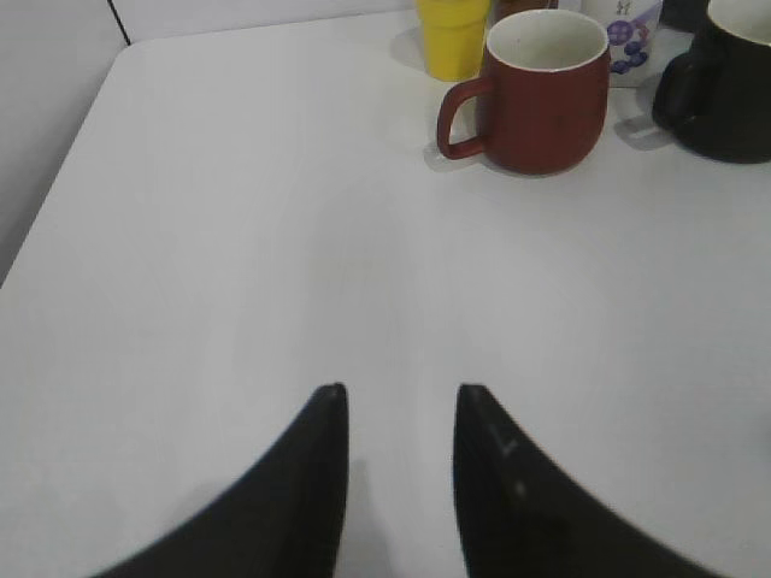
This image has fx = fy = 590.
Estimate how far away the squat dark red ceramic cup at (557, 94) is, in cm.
38.0
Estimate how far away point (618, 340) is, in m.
0.33
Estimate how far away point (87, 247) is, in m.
0.42
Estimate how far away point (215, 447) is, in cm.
30.8
